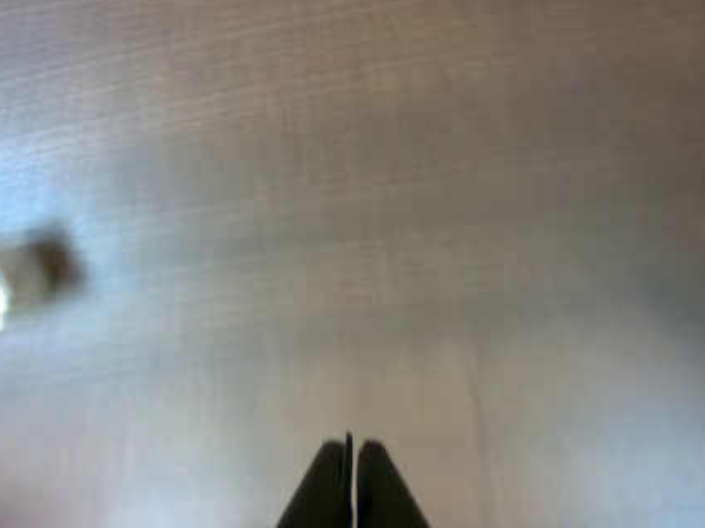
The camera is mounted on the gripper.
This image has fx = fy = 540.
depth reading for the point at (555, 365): 23.1 centimeters.
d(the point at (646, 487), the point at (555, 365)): 7.3 centimeters.
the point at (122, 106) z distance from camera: 21.9 centimeters.
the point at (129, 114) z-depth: 22.0 centimeters.
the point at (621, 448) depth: 23.6 centimeters.
